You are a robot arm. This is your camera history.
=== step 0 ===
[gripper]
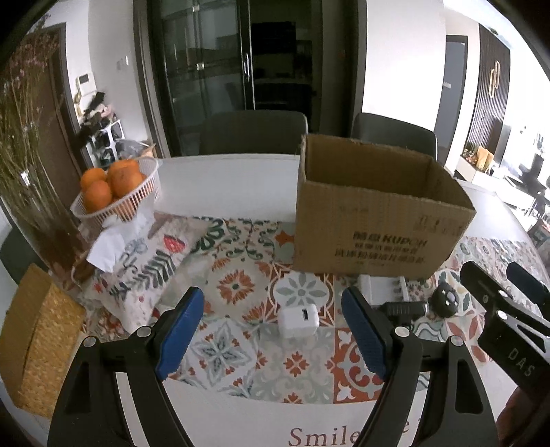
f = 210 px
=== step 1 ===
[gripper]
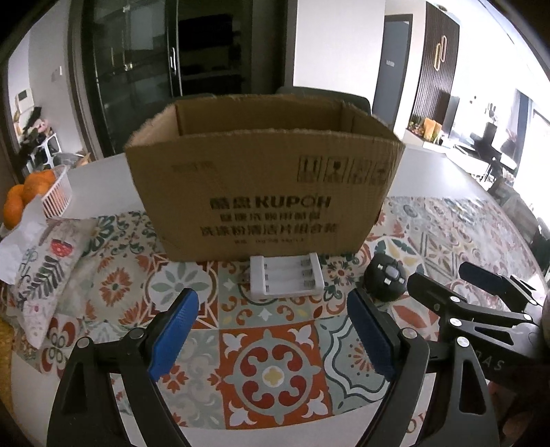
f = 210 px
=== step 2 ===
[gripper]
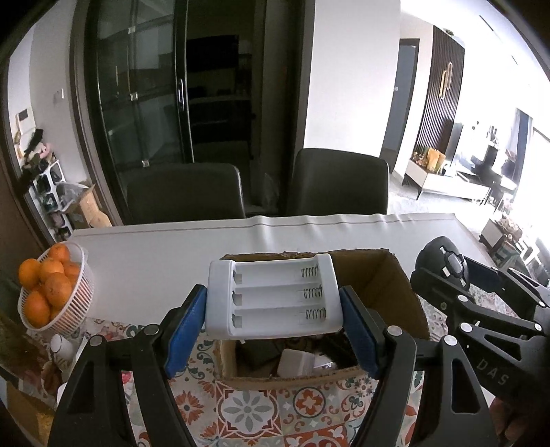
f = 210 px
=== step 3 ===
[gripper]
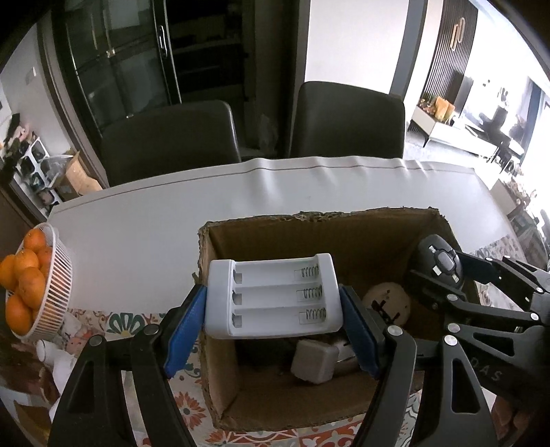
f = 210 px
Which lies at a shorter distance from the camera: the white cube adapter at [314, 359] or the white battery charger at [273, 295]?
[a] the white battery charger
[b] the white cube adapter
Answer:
a
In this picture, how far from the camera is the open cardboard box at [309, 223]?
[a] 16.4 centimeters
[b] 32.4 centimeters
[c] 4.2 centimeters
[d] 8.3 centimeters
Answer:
a
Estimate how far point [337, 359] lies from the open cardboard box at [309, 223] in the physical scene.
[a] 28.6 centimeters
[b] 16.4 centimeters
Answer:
b
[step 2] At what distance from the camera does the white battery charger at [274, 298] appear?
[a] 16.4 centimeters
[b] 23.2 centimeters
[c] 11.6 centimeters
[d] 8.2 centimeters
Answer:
c
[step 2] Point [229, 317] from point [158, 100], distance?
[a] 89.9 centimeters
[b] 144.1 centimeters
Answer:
b
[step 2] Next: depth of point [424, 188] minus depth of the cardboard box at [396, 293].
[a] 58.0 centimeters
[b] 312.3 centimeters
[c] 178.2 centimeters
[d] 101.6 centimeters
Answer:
c
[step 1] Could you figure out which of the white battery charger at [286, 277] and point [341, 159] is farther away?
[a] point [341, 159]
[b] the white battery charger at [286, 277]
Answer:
b
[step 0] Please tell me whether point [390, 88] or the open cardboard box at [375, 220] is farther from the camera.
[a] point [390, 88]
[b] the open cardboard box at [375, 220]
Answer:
a
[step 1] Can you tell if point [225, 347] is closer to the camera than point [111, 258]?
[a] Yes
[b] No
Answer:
a
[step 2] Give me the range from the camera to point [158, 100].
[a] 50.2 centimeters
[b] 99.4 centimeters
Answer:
b
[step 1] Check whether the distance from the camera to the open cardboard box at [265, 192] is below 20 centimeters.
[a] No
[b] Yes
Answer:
b
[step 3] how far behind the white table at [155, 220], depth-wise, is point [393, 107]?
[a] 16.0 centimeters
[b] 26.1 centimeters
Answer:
a
